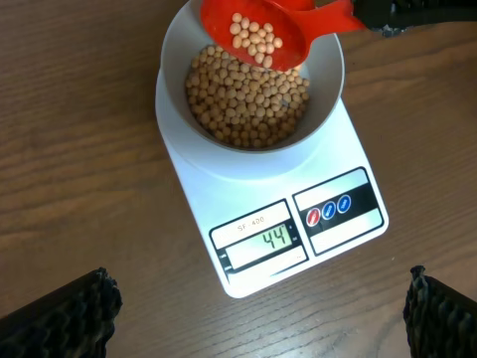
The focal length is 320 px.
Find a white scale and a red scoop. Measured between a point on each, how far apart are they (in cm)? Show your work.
White scale: pixel (287, 203), depth ≈ 26.5 cm
Red scoop: pixel (300, 25), depth ≈ 18.2 cm
Difference in the image plane ≈ 10.7 cm
Depth difference = 26.5 − 18.2 = 8.3 cm
Distance = √(difference in the image plane² + depth difference²) = √(10.7² + 8.3²) = 13.5 cm
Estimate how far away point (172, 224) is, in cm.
27.4
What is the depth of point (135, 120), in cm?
28.0
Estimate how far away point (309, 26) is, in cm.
17.8
